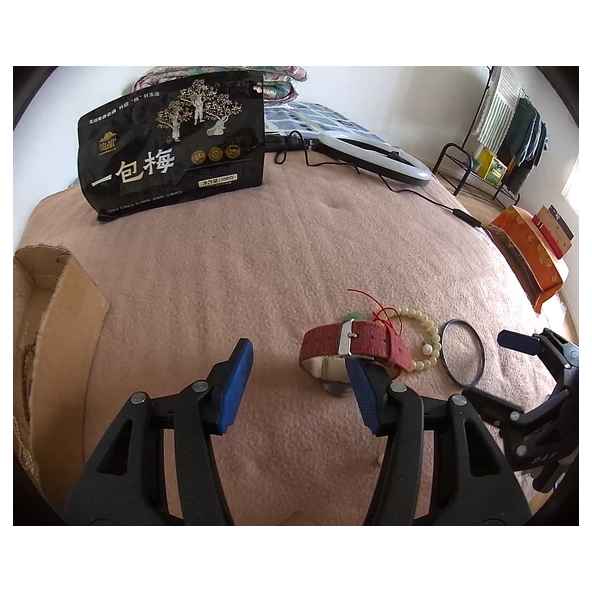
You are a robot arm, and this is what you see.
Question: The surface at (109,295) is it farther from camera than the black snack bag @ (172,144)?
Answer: no

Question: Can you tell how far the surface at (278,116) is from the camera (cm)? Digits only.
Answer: 59.8

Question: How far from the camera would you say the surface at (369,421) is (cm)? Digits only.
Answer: 6.6

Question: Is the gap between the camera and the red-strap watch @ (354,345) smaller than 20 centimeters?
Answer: yes

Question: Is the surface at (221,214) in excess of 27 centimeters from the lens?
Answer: no

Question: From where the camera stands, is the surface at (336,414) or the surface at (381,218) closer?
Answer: surface at (336,414)

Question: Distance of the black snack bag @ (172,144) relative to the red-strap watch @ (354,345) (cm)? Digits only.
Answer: 26.2

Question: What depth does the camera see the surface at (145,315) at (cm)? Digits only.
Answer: 13.7

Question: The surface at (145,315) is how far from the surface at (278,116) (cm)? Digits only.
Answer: 78.7

